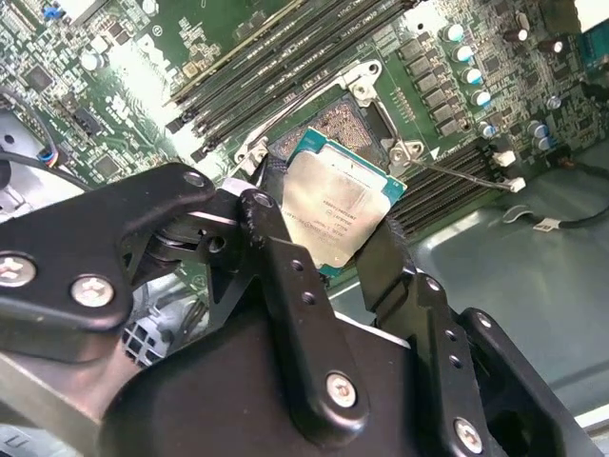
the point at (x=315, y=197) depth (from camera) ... 0.146 meters.
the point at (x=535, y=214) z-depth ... 0.230 meters.
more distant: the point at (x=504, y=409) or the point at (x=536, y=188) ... The point at (x=536, y=188).
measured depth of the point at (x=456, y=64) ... 0.215 meters.
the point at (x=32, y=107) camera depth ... 0.221 meters.
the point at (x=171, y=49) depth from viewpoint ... 0.208 meters.
